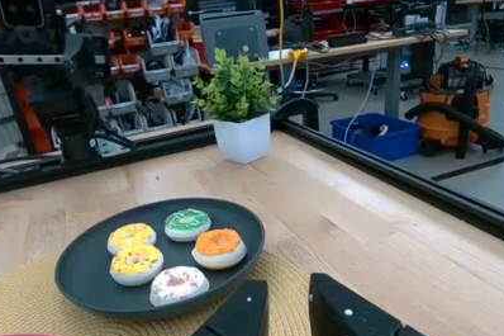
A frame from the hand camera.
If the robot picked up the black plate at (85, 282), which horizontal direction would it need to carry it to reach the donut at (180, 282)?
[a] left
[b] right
[b] right
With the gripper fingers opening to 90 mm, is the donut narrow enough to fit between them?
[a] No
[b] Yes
[b] Yes
